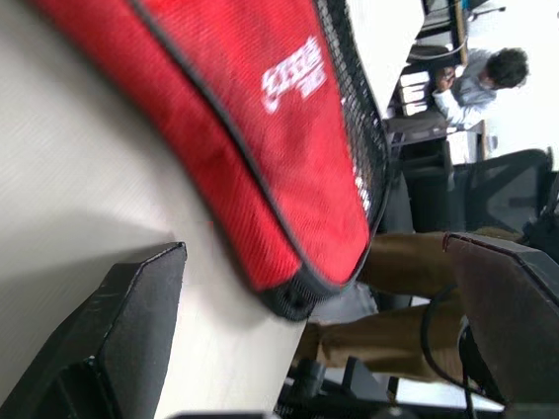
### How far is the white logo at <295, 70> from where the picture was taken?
About 139 mm from the camera.

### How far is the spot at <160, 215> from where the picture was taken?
About 109 mm from the camera.

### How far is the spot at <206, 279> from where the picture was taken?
About 126 mm from the camera.

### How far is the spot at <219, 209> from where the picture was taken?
About 115 mm from the camera.

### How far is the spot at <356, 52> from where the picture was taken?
About 222 mm from the camera.

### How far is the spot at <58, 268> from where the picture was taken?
About 86 mm from the camera.

